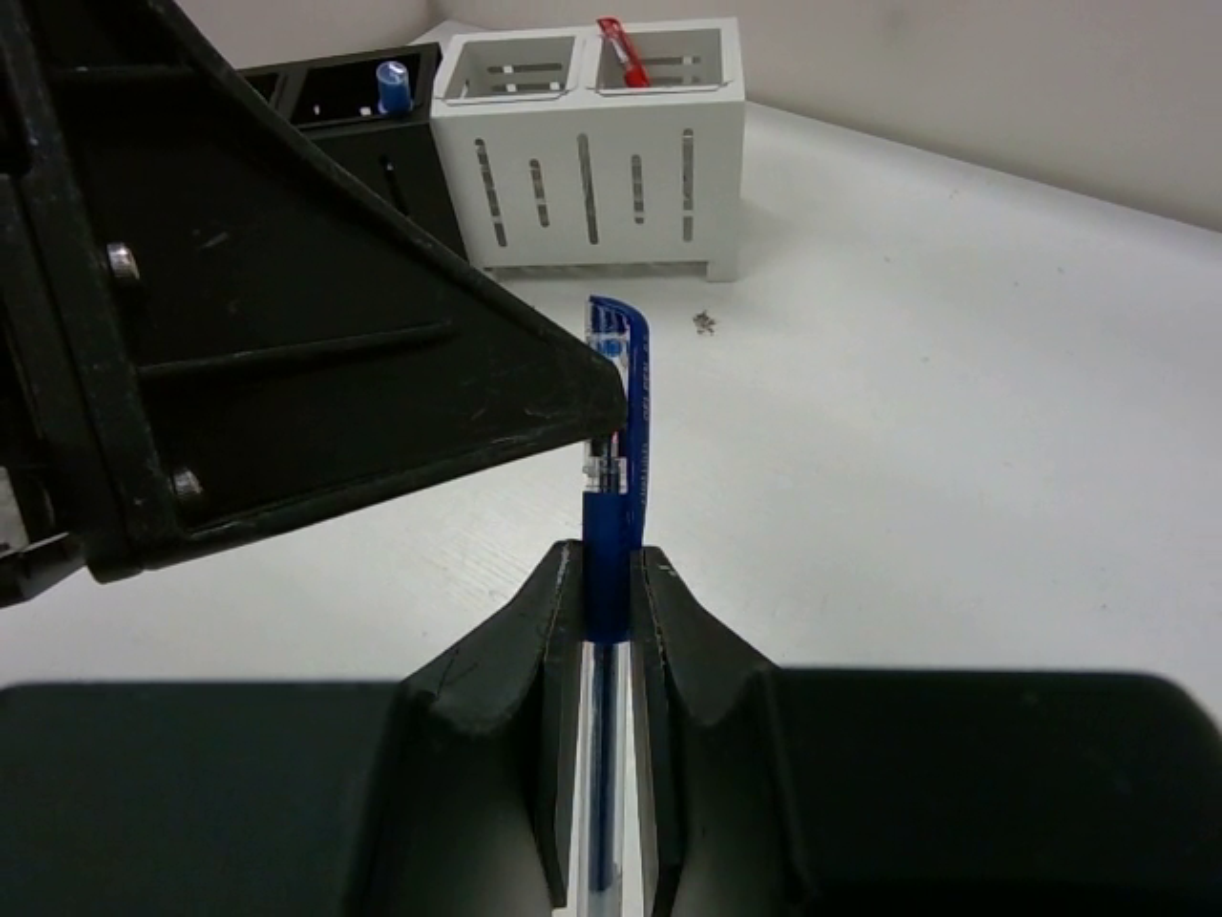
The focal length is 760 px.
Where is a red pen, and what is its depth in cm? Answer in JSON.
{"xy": [621, 48], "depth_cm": 46.9}
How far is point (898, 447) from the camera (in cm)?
42.2
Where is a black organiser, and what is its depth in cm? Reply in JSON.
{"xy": [358, 100], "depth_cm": 49.3}
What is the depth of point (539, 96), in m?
0.43
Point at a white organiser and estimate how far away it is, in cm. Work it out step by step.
Position in the image: (592, 163)
Opposite edges: (438, 149), (741, 149)
Span in pixels = 741 − 438 = 303 px
Real span ≈ 18.0 cm
Depth = focal length × real span / span in pixels = 760 × 18.0 / 303 = 45.1 cm
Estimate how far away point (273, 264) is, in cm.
10.7
